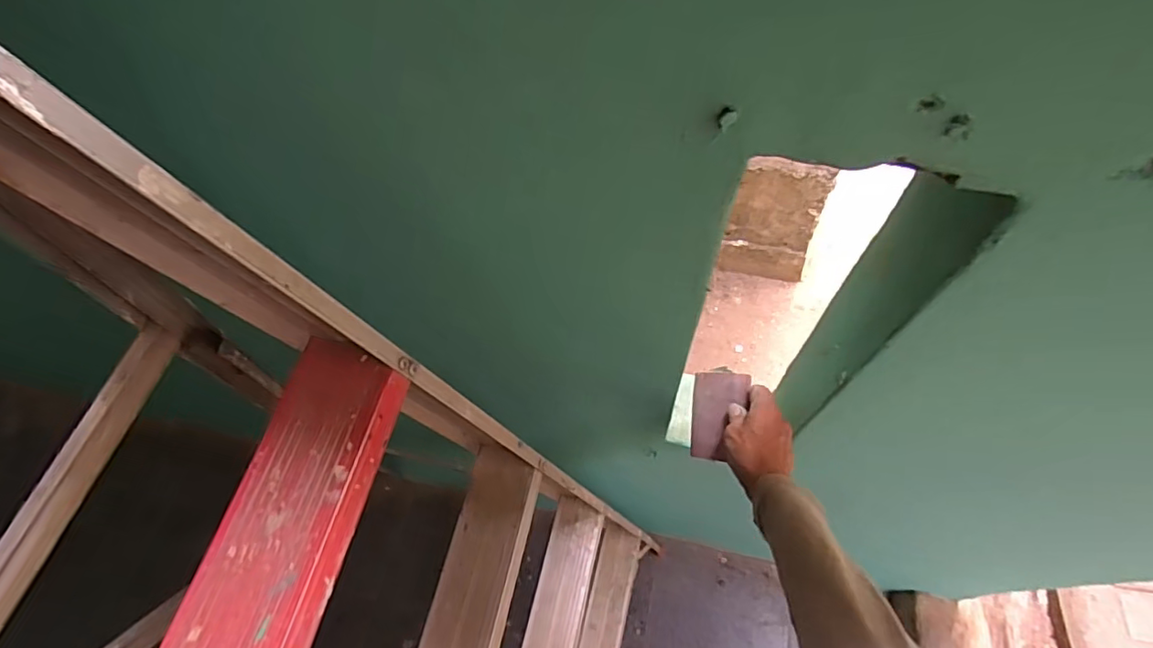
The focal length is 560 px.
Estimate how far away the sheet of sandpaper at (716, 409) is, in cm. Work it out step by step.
Edges: (724, 371), (712, 460)
Actual size ≈ 10.3 cm
Apparent size = √((724 − 712)² + (460 − 371)²) = 90 px
Depth = focal length × actual size / apparent size = 560 × 10.3 / 90 = 64.1 cm
